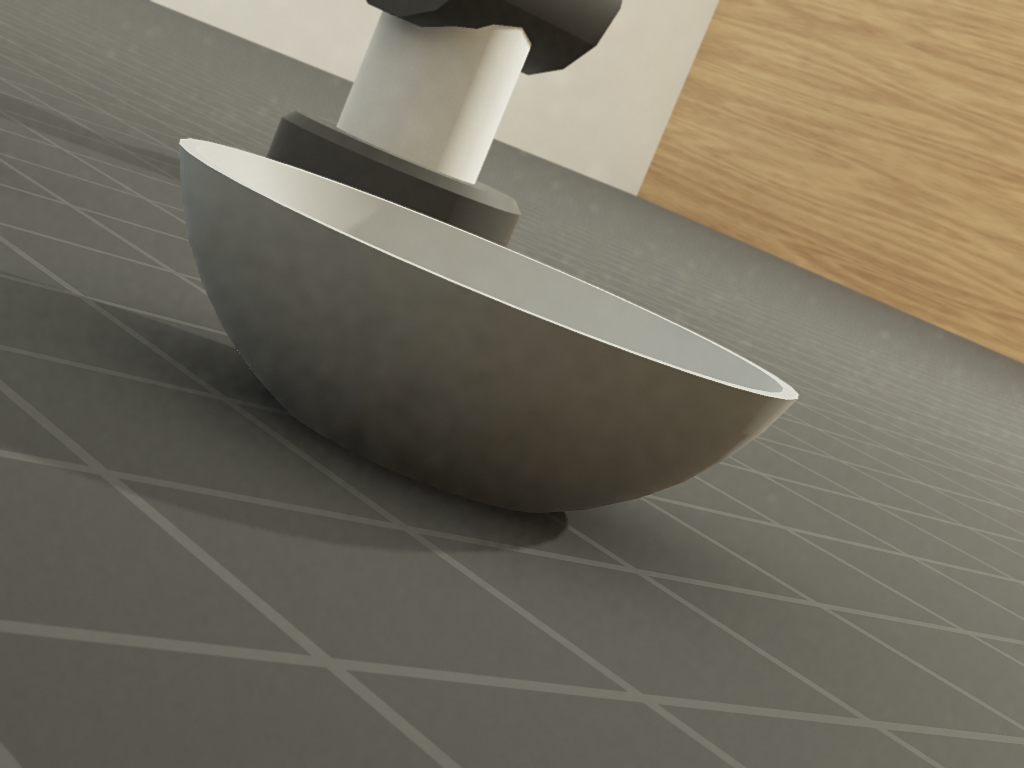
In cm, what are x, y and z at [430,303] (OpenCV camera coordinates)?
(-1.2, -1.2, 28.6)

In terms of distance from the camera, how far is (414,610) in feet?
0.797

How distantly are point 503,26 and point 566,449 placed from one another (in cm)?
39.5

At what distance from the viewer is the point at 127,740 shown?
166 mm

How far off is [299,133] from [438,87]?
5.2cm

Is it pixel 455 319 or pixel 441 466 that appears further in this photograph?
pixel 441 466

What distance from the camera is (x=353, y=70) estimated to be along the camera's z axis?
408.8 cm

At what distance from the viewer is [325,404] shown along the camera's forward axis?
311 mm

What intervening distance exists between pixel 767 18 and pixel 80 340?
4.401 meters

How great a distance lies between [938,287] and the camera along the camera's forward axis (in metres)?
4.089

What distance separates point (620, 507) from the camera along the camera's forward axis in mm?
376

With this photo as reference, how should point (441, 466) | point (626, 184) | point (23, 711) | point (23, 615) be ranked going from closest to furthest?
point (23, 711) < point (23, 615) < point (441, 466) < point (626, 184)

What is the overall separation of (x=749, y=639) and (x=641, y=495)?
0.036 m

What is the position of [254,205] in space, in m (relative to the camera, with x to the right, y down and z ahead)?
(-0.041, -0.028, 0.298)

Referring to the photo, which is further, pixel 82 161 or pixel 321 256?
pixel 82 161

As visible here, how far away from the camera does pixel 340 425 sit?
31.4cm

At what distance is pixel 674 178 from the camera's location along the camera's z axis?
184.60 inches

